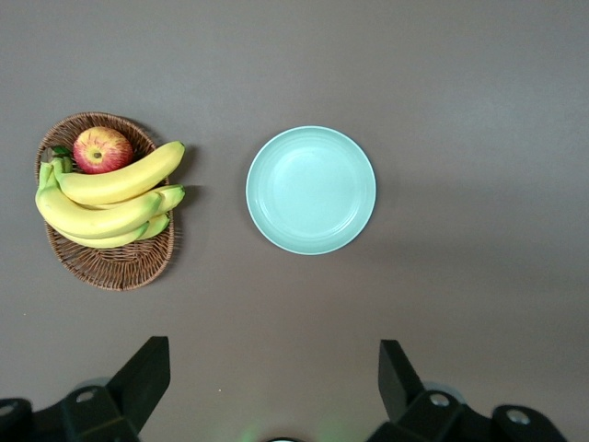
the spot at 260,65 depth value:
21 inches
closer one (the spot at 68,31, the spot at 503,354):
the spot at 68,31
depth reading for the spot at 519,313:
24 inches
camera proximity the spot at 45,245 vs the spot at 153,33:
the spot at 153,33
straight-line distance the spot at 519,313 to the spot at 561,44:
17 inches
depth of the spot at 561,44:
20 inches
